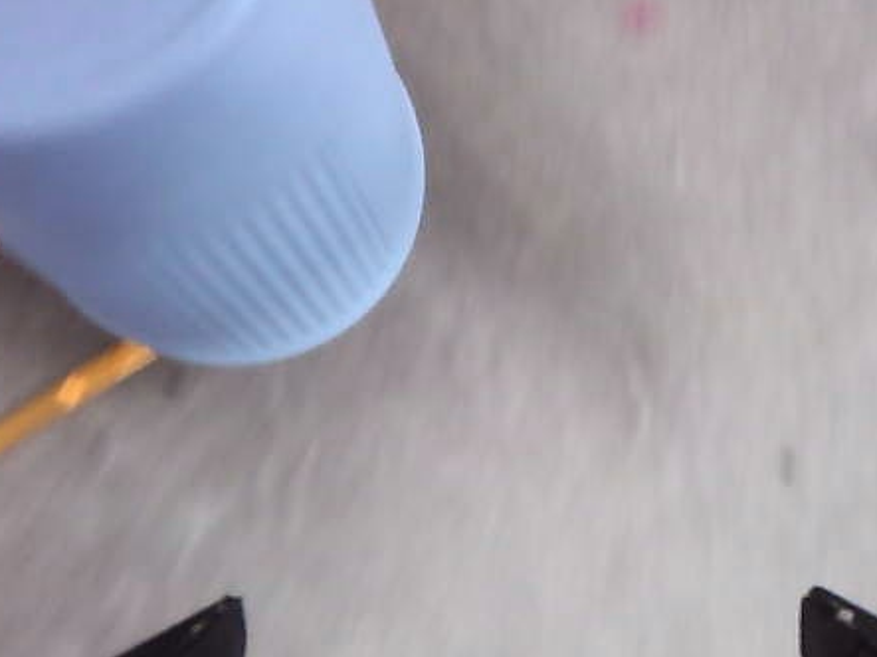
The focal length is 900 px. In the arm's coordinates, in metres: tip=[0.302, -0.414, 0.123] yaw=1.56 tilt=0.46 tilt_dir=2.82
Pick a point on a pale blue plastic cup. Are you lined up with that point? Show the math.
Pale blue plastic cup: pixel (187, 141)
Spot straight below the gripper: (465, 574)
Offset right in the picture ≈ -0.042 m
Offset up in the picture ≈ 0.057 m
Picture right, in the arm's axes = (cos(yaw), sin(yaw)) = (cos(1.56), sin(1.56)) = (0.011, 1.000)
Picture up, in the arm's axes = (-sin(yaw), cos(yaw)) = (-1.000, 0.011)
Move = offset right * picture right + offset up * picture up = -0.042 * (0.011, 1.000) + 0.057 * (-1.000, 0.011) = (-0.057, -0.041) m
Goal = tip + move = (0.302, -0.414) + (-0.057, -0.041) = (0.245, -0.455) m
Distance to move = sqrt((-0.057)^2 + (-0.041)^2) = 0.070 m
Lined up (within 0.02 m)? 0.070 >= 0.02, so no
